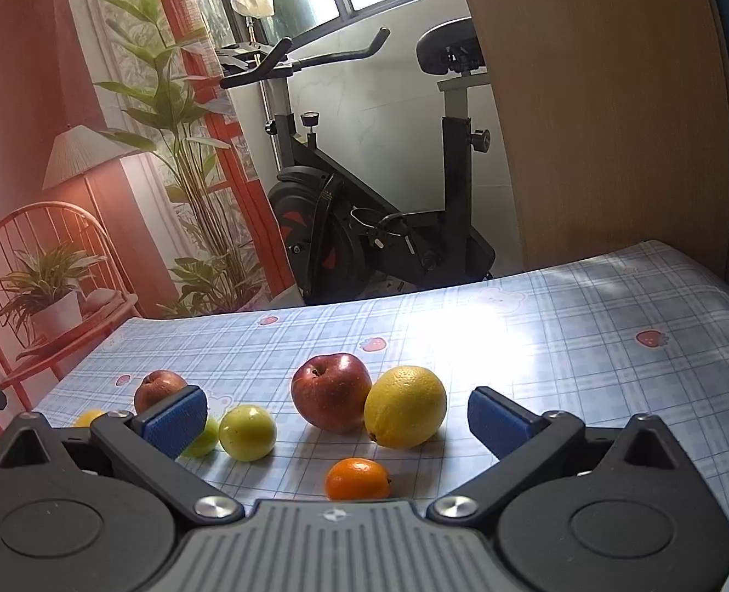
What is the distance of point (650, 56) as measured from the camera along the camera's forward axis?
1.187ft

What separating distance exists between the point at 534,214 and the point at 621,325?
0.266 metres

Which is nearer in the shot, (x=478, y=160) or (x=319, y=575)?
(x=319, y=575)

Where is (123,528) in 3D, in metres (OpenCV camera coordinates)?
(-0.034, 0.034, 0.045)

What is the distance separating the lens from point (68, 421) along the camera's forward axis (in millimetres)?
441

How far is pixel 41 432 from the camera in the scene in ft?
0.207

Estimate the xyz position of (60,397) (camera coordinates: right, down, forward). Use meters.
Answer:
(-0.484, 0.168, 0.511)

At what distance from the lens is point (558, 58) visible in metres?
0.426

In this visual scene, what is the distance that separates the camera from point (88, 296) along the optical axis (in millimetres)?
918

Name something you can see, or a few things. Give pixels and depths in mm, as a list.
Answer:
- small orange mandarin (358, 478): 247 mm
- big yellow lemon (405, 407): 275 mm
- dark red apple (331, 392): 303 mm
- yellow-green fruit (248, 432): 311 mm

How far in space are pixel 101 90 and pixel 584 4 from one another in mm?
1120

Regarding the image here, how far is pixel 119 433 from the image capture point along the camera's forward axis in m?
0.074

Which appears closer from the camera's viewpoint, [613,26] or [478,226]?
[613,26]

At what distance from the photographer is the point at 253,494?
0.952ft

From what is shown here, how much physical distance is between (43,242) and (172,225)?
38.8 centimetres

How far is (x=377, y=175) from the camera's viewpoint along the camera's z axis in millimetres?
1500

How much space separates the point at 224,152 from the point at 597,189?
106.2 centimetres

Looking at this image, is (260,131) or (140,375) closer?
(140,375)
